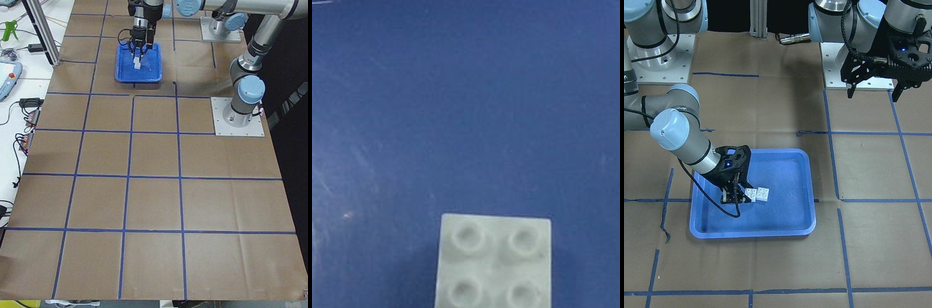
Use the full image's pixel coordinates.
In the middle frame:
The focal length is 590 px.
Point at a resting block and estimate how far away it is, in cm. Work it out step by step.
Pixel: (492, 279)
Opposite edges: (437, 274), (551, 279)
Apparent span = √((551 − 437)² + (279 − 274)²) = 114 px
Physical span ≈ 3.2 cm
Distance from the camera = focal length × physical span / apparent span = 590 × 3.2 / 114 = 16.6 cm
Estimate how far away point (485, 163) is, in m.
0.201
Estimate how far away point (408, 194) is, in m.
0.195
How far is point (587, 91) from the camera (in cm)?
21.4
